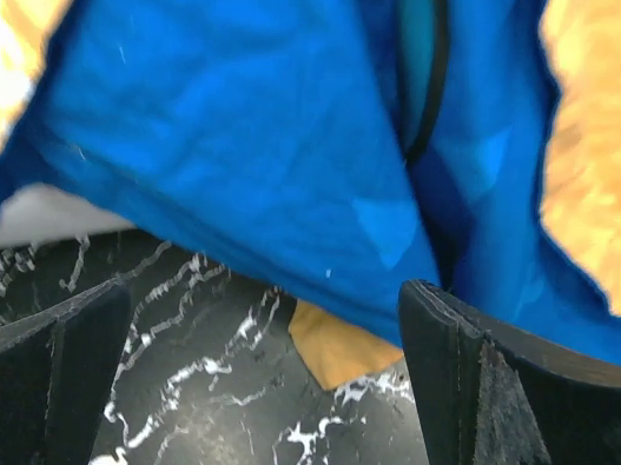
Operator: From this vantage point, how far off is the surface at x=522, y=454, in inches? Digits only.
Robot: 3.0
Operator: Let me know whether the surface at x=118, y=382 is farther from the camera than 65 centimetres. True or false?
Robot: false
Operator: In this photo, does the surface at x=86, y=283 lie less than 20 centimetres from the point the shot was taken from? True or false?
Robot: false
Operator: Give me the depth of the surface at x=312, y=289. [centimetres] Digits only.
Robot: 22.2
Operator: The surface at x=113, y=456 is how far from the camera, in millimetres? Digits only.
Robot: 330
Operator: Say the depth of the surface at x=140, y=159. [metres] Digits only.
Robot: 0.178
